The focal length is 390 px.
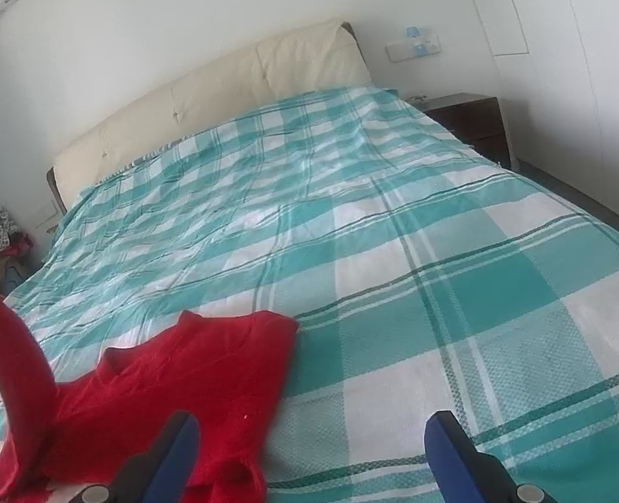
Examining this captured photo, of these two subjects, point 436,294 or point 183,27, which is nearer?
point 436,294

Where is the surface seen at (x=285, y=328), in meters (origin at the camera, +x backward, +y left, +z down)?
(-0.333, 0.021, 0.068)

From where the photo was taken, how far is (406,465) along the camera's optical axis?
19.8cm

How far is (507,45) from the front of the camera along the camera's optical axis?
4.598 feet

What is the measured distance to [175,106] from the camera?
1.580 m

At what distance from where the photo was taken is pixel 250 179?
1.151 m

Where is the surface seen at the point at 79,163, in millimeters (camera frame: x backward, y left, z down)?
(-1705, 1178, -504)

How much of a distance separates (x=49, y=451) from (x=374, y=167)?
71.2cm

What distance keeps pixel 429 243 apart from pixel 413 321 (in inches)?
4.37

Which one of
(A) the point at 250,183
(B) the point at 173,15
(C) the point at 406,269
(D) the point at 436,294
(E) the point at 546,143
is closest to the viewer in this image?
(D) the point at 436,294

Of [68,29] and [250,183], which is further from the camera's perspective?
[68,29]

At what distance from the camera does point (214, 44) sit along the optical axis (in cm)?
162.5

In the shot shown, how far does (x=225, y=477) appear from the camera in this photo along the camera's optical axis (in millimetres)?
223

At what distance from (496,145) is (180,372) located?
152.6cm

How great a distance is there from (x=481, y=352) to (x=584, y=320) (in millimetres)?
79

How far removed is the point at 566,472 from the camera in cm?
14.5

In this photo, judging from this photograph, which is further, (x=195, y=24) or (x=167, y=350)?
(x=195, y=24)

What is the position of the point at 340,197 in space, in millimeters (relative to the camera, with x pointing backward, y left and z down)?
(-634, -51, -90)

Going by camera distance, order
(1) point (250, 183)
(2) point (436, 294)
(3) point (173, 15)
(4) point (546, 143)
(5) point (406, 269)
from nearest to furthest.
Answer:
1. (2) point (436, 294)
2. (5) point (406, 269)
3. (1) point (250, 183)
4. (4) point (546, 143)
5. (3) point (173, 15)

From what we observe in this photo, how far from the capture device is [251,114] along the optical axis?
1.472 meters

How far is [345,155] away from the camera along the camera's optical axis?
0.958 meters

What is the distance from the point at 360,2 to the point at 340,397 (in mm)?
1836

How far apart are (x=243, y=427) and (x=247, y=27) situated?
1819 mm
